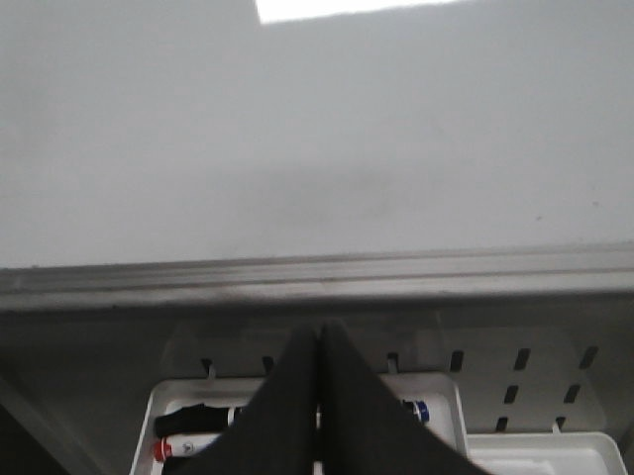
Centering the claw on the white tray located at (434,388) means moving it 7 cm to the right and 14 cm down.
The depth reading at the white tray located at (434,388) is 32 cm.
